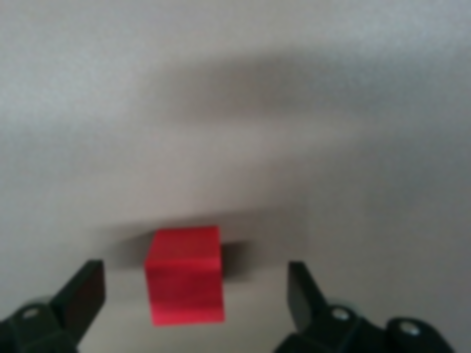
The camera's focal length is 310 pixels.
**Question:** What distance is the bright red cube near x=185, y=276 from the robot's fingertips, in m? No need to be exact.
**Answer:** The bright red cube near x=185, y=276 is 0.03 metres away.

